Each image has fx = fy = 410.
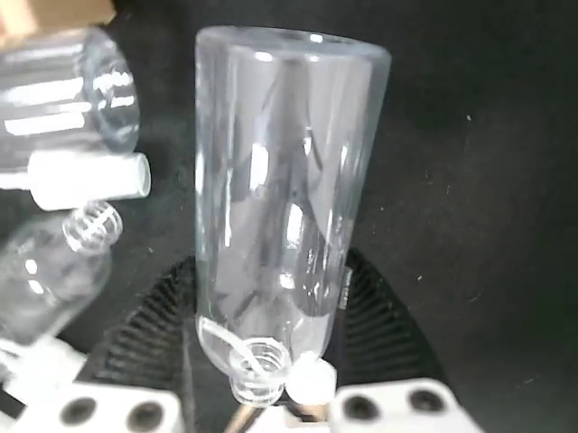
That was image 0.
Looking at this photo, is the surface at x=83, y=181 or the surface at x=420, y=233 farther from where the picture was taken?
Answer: the surface at x=420, y=233
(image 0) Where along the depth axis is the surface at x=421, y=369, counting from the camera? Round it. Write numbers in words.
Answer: eight centimetres
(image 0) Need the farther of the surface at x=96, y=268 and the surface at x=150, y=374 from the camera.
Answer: the surface at x=96, y=268
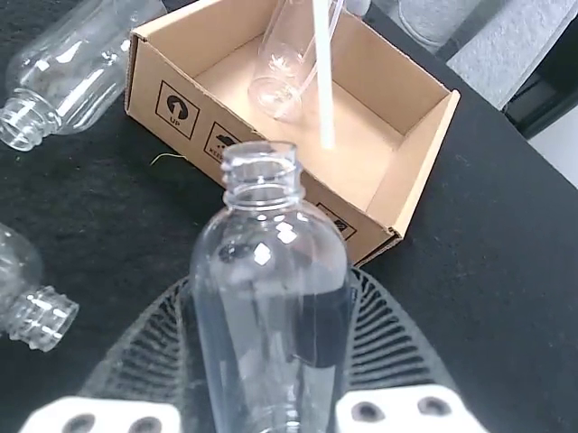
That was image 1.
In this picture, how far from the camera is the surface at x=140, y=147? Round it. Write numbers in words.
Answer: twenty-one centimetres
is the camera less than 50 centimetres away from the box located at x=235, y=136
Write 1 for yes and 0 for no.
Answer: 1
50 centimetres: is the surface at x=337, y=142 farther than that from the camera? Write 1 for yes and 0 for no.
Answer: 0
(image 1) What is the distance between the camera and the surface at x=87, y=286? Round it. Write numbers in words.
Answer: seventeen centimetres
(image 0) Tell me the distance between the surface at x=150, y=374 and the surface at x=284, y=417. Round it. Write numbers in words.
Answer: eighteen centimetres
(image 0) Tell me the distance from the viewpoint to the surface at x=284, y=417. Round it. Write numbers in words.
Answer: twenty-four centimetres
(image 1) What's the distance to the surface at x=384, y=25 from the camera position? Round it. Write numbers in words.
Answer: thirty-five centimetres
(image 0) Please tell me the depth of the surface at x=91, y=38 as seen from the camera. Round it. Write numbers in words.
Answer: thirteen centimetres
